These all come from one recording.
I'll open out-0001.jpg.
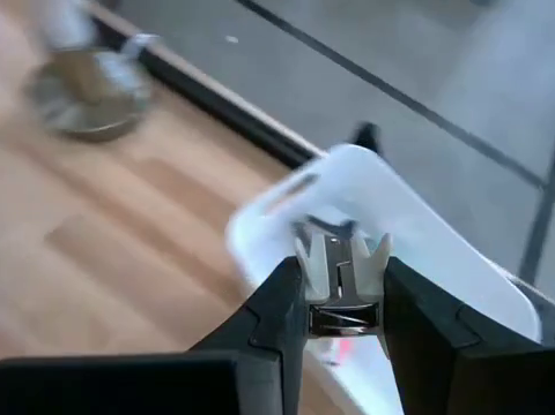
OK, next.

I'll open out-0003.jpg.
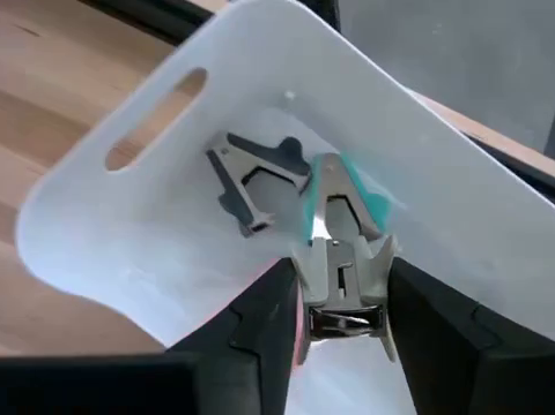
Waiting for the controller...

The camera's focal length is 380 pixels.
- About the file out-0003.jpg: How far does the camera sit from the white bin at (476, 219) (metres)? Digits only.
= 0.172
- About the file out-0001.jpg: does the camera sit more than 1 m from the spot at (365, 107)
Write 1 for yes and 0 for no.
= 1
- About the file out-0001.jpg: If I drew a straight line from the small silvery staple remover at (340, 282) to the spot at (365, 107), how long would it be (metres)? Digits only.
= 1.700
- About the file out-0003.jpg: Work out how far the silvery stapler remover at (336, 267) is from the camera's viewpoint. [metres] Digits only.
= 0.104
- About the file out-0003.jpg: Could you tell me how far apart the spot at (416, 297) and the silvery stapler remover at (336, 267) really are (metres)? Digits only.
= 0.029
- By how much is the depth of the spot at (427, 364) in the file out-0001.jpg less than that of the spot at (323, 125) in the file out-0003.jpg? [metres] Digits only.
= 0.140
